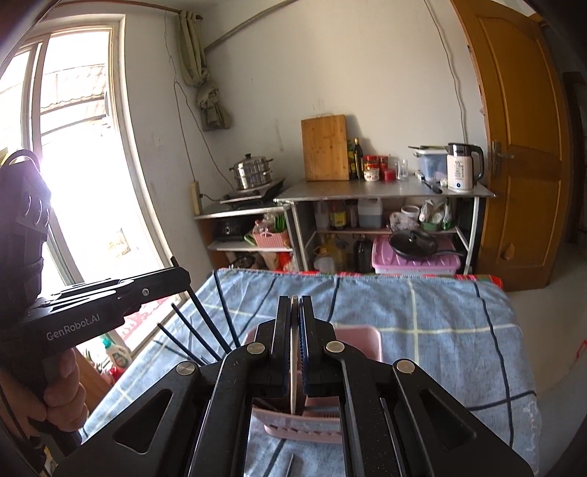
<question>Taking depth into account, what's the distance between the spot at (317, 84) and the spot at (420, 205)? (in m)</question>
<answer>They're about 1.075 meters apart.</answer>
<question>Need the farther of the spot at (240, 211) and the spot at (315, 389) from the camera.</question>
<answer>The spot at (240, 211) is more distant.</answer>
<question>Would you say the spot at (401, 122) or the spot at (420, 205) is farther from the camera?</question>
<answer>That's the spot at (420, 205).</answer>
<question>Distance of the spot at (443, 246) relative to the spot at (394, 248)? (in m)</question>
<answer>Around 0.347 meters.</answer>
<question>What's the z-distance of the spot at (317, 84) from the camera? (in m)</question>
<answer>It's about 1.229 meters away.</answer>
<question>Need depth of the spot at (443, 246) from the camera. (in m)</question>
<answer>Its depth is about 1.141 meters.</answer>
<question>Distance from the spot at (401, 122) to the spot at (315, 389)? (in m)</question>
<answer>Best guess: 1.539 meters.</answer>
